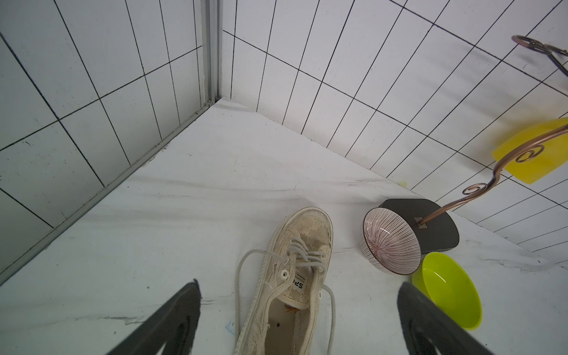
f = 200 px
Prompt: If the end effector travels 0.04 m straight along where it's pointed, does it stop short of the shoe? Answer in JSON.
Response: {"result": true}

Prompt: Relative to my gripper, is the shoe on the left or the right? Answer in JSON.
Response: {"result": "left"}

